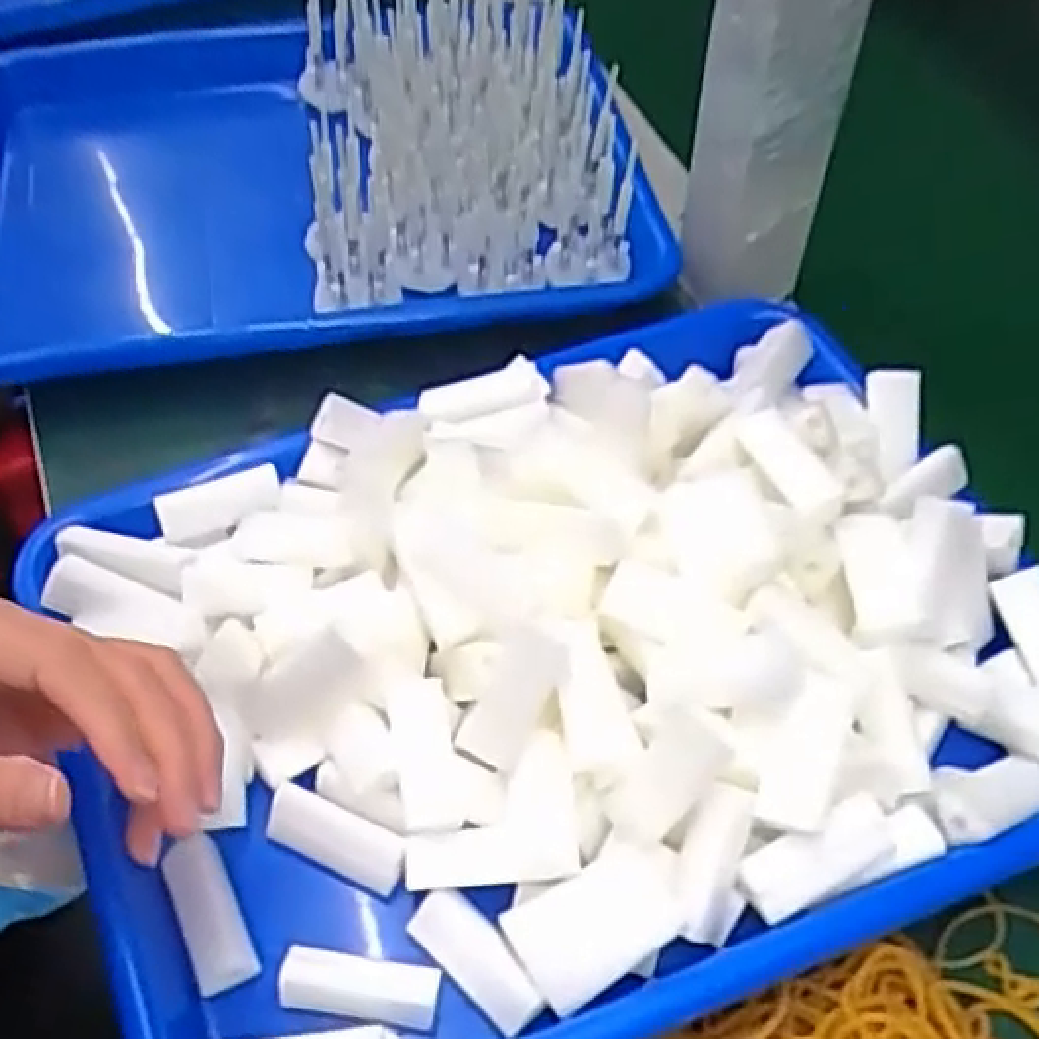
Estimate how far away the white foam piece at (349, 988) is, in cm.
35.3
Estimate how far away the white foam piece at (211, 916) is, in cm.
37.1
